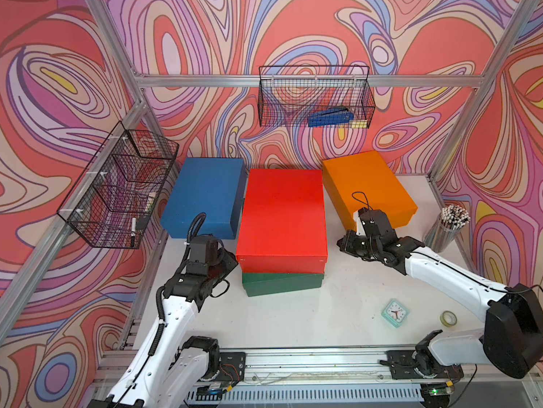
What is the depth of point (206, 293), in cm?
57.3
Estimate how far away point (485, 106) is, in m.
0.93
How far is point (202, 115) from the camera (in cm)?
103.9
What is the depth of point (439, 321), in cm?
82.9
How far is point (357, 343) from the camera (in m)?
0.81
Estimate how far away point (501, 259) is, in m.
0.86
